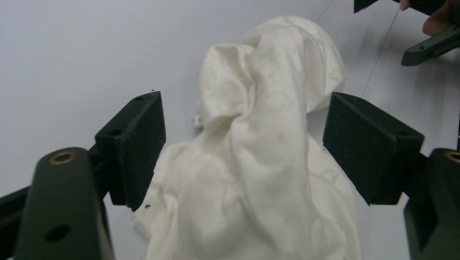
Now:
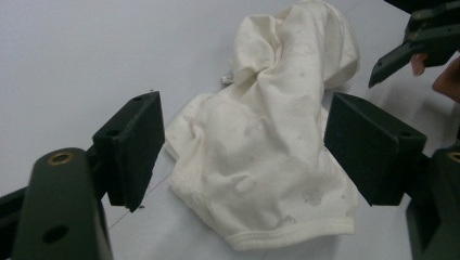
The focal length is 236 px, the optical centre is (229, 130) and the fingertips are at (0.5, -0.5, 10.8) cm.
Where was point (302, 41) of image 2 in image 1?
[276, 90]
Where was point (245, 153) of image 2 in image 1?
[224, 238]
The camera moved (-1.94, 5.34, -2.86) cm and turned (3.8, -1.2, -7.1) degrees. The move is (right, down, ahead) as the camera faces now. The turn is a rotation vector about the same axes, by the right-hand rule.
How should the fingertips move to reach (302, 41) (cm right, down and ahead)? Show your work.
Match in image 1: (276, 90)
Lens distortion: small
Without the rotation = (276, 90) rotated by (-3.8, 1.2, 7.1) degrees = (284, 112)
Disparity in y = 112 − 41 = 71 px
Pixels from centre = 112 − 130 = -18 px
Depth = (focal length × move down − pixels from centre × move ahead) ÷ disparity = (236 × 5.34 − (-18) × (-2.86)) ÷ 71 = (1260.24 − 51.48) ÷ 71 = 1208.76 ÷ 71 = 17.0 cm
Right of the camera = (x − centre x) × depth ÷ focal length = (302 − 229) × 17.0 ÷ 236 = 5.3 cm
Down from the camera = (y − centre y) × depth ÷ focal length = (41 − 130) × 17.0 ÷ 236 = -6.4 cm
From the fingertips = (right, down, depth) − fingertips = (5.3, -6.4, 17.0) − (0.5, -0.5, 10.8) = (4.8, -5.9, 6.2) cm
Between the fingers? no
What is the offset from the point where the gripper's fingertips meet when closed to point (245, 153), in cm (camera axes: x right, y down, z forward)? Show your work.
Match in image 1: (224, 238)
Lens distortion: small
Without the rotation = (224, 238) rotated by (-3.8, 1.2, 7.1) degrees = (214, 256)
Disparity in y = 256 − 153 = 103 px
Pixels from centre = 256 − 130 = 126 px
Depth = (focal length × move down − pixels from centre × move ahead) ÷ disparity = (236 × 5.34 − 126 × (-2.86)) ÷ 103 = (1260.24 − (-360.36)) ÷ 103 = 1620.6 ÷ 103 = 15.7 cm
Right of the camera = (x − centre x) × depth ÷ focal length = (245 − 229) × 15.7 ÷ 236 = 1.1 cm
Down from the camera = (y − centre y) × depth ÷ focal length = (153 − 130) × 15.7 ÷ 236 = 1.5 cm
From the fingertips = (right, down, depth) − fingertips = (1.1, 1.5, 15.7) − (0.5, -0.5, 10.8) = (0.6, 2.0, 4.9) cm
Between the fingers? no
